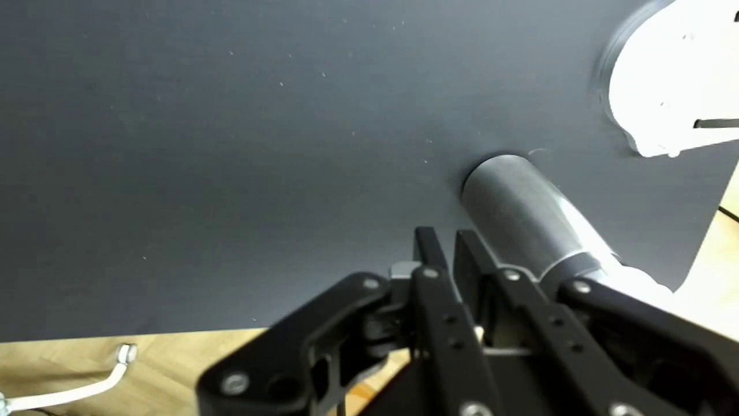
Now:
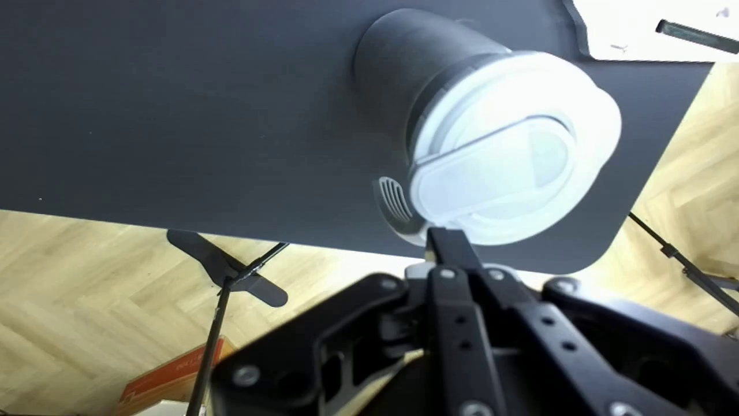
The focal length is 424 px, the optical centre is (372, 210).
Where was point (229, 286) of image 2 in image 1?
hidden
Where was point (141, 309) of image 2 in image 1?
hidden
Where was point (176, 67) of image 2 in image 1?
[338, 223]
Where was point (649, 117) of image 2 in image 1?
[700, 180]
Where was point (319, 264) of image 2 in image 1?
hidden
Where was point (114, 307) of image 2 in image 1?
hidden
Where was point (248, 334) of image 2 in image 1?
hidden
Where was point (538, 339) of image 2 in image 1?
on the gripper
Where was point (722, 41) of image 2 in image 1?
out of view
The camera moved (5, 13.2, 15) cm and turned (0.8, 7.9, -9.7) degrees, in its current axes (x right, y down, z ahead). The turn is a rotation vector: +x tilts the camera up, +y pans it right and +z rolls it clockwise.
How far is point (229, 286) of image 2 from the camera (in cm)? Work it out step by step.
Match in image 1: hidden, so can't triangulate
Depth by eye ≈ 121.8 cm
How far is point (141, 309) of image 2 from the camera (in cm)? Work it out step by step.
Match in image 1: hidden, so can't triangulate
Depth by eye ≈ 136.1 cm
